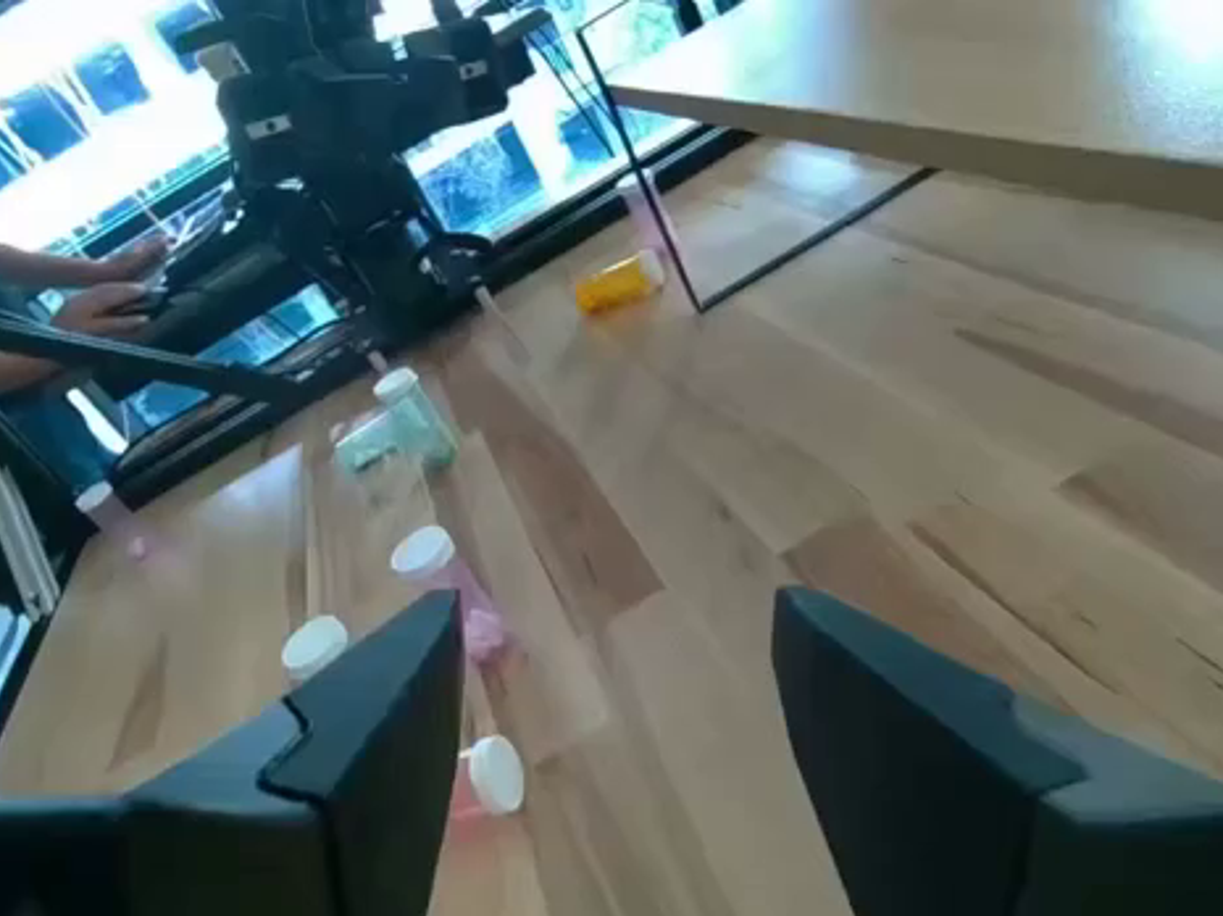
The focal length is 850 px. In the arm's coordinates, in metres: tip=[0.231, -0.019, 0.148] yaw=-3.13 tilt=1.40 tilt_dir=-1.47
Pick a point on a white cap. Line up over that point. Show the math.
White cap: at (314, 640)
Spot straight below the gripper: below the image
Error right in the image: about -0.167 m
Error up in the image: about 0.170 m
Image right, in the arm's axes = (cos(yaw), sin(yaw)) = (cos(-3.13), sin(-3.13)) = (-1.000, -0.012)
Image up, in the arm's axes = (-sin(yaw), cos(yaw)) = (0.012, -1.000)
Move = error right * image right + error up * image up = -0.167 * (-1.000, -0.012) + 0.170 * (0.012, -1.000) = (0.169, -0.168) m
Target = tip + move = (0.231, -0.019) + (0.169, -0.168) = (0.400, -0.187) m
Length of the move = sqrt(0.169^2 + (-0.168)^2) = 0.238 m
Already lined up (within 0.02 m)? 0.238 >= 0.02, so no
